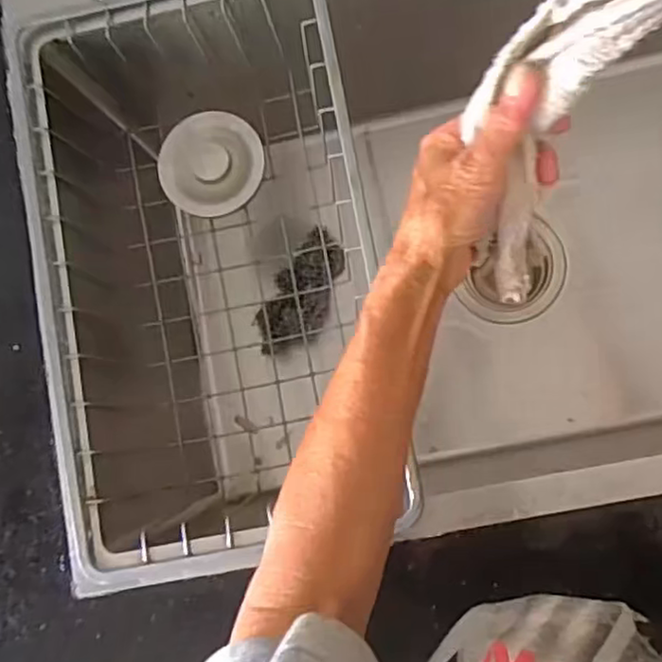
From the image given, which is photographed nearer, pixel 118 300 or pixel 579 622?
pixel 579 622

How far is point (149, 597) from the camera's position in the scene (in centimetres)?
43.1

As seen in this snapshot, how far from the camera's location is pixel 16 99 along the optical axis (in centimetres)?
48.3

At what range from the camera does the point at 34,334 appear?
463mm

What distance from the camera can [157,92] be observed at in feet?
1.840

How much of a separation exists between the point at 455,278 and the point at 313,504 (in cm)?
14.1

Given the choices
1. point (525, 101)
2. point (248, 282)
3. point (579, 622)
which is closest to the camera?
point (579, 622)

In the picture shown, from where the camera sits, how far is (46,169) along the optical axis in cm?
47.8

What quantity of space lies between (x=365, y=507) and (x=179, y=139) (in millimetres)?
335

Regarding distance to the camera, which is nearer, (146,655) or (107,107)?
(146,655)

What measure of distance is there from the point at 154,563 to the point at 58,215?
0.798 ft

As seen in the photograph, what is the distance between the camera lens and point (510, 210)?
1.177 feet

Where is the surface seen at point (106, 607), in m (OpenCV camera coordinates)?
(-0.143, 0.178, 0.435)

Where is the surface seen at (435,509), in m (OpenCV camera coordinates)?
(0.065, 0.111, 0.407)

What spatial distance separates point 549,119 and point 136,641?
0.396 metres

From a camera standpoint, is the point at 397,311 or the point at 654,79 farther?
the point at 654,79

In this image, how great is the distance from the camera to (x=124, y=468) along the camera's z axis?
54.1 cm

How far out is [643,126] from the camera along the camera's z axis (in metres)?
0.873

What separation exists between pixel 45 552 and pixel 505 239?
0.352m

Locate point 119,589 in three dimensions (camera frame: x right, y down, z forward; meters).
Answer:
(-0.135, 0.167, 0.437)

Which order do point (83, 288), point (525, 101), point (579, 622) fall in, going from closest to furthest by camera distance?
point (579, 622), point (525, 101), point (83, 288)

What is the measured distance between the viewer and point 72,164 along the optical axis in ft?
1.634

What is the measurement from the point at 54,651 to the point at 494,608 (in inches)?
11.53
